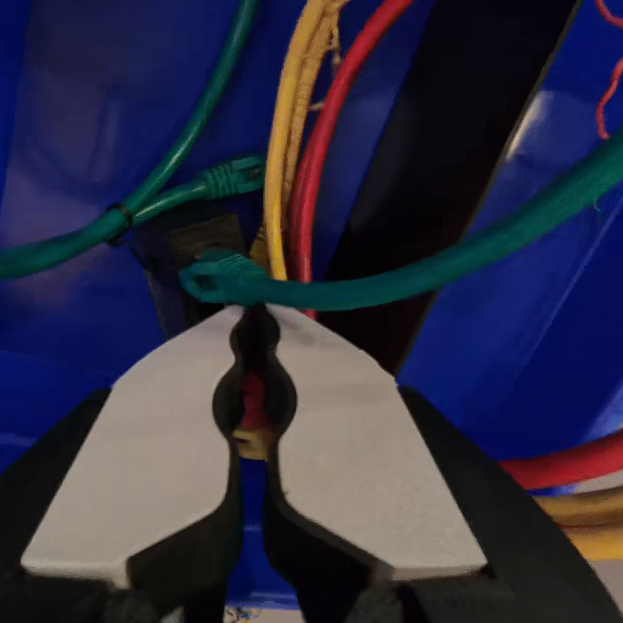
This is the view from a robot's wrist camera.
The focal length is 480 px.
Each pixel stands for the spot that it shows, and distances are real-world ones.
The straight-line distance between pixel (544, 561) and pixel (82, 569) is 6.1 cm.
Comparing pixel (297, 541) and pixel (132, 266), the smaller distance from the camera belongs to pixel (297, 541).
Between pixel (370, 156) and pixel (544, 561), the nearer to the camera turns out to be pixel (544, 561).
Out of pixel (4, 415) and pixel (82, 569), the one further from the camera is pixel (4, 415).
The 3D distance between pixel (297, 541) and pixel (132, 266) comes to 14.9 cm.
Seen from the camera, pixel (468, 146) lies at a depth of 15.0 cm.
